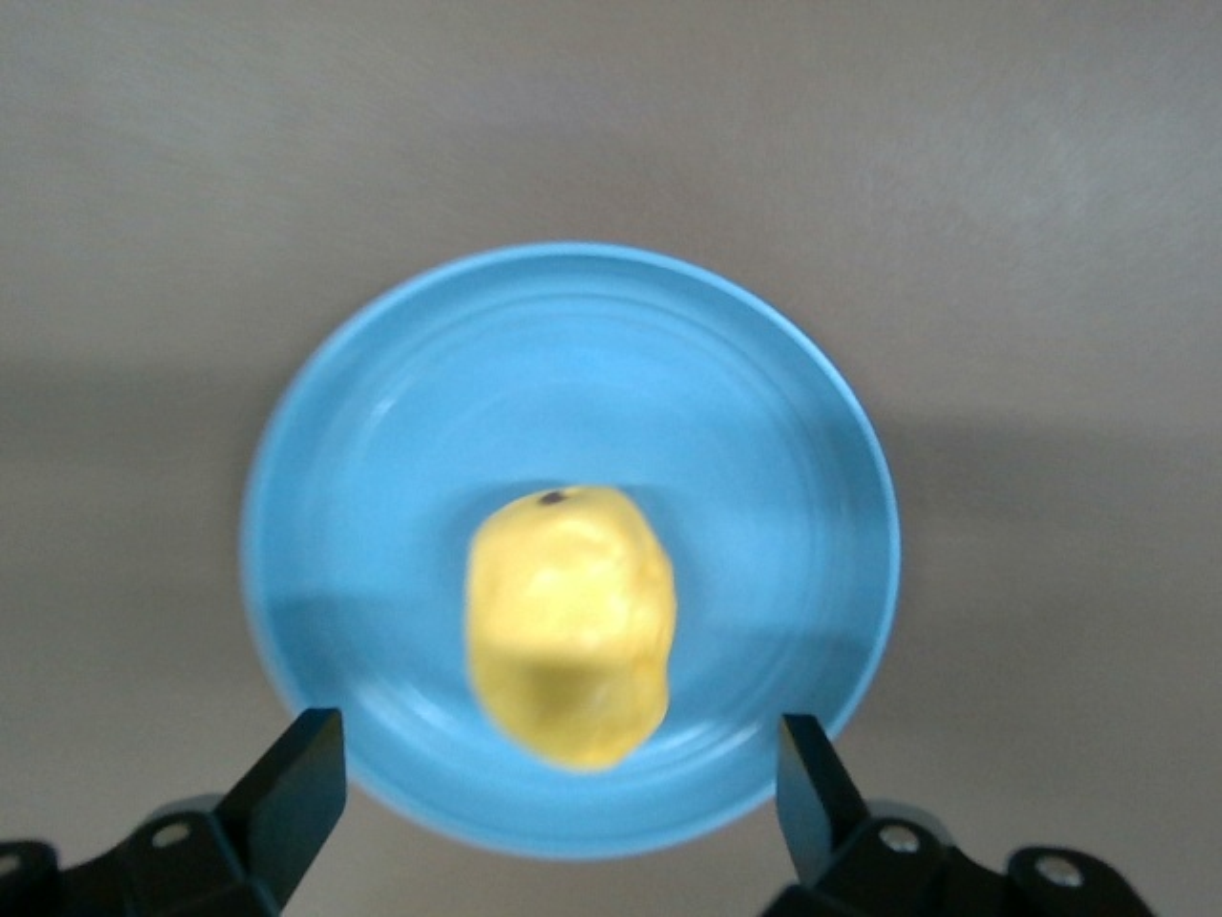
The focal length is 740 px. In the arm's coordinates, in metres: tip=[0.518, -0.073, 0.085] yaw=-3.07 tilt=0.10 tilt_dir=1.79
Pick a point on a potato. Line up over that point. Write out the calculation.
Potato: pixel (571, 625)
Going straight down, the gripper lands at: (572, 652)
Offset right in the image ≈ 0.000 m
Offset up in the image ≈ 0.008 m
Image right, in the arm's axes = (cos(yaw), sin(yaw)) = (cos(-3.07), sin(-3.07)) = (-0.997, -0.072)
Image up, in the arm's axes = (-sin(yaw), cos(yaw)) = (0.072, -0.997)
Move = offset right · image right + offset up · image up = 0.000 · (-0.997, -0.072) + 0.008 · (0.072, -0.997) = (0.001, -0.008) m
Target = tip + move = (0.518, -0.073) + (0.001, -0.008) = (0.519, -0.081) m
Distance to move = √(0.001² + (-0.008)²) = 0.008 m
Already lined up (within 0.02 m)? 0.008 < 0.02, so yes
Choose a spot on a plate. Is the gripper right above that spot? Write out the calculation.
Plate: pixel (764, 440)
Going straight down, the gripper lands at: (572, 652)
Offset right in the image ≈ 0.061 m
Offset up in the image ≈ 0.049 m
Image right, in the arm's axes = (cos(yaw), sin(yaw)) = (cos(-3.07), sin(-3.07)) = (-0.997, -0.072)
Image up, in the arm's axes = (-sin(yaw), cos(yaw)) = (0.072, -0.997)
Move = offset right · image right + offset up · image up = 0.061 · (-0.997, -0.072) + 0.049 · (0.072, -0.997) = (-0.057, -0.053) m
Target = tip + move = (0.518, -0.073) + (-0.057, -0.053) = (0.461, -0.126) m
Distance to move = √((-0.057)² + (-0.053)²) = 0.078 m
Lined up (within 0.02 m)? 0.078 ≥ 0.02, so no
